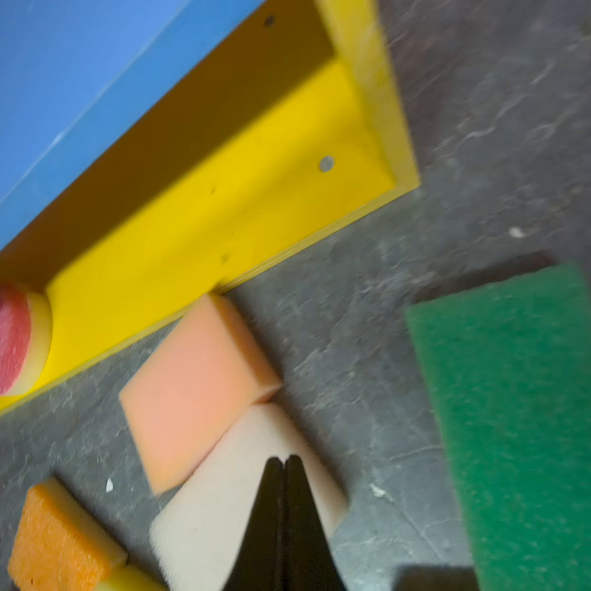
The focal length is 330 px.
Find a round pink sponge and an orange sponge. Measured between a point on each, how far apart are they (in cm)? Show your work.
Round pink sponge: at (7, 337), depth ≈ 30.2 cm
Orange sponge: at (207, 372), depth ≈ 20.2 cm
Gap across the image ≈ 20.3 cm
Depth gap = 30.2 - 20.2 = 10.0 cm
Total distance = √(gap across the image² + depth gap²) = √(20.3² + 10.0²) = 22.6 cm
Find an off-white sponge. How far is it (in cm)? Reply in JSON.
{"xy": [197, 530], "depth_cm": 19.0}
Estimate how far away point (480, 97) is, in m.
0.178
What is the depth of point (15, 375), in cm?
30.8
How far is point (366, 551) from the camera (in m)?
0.169
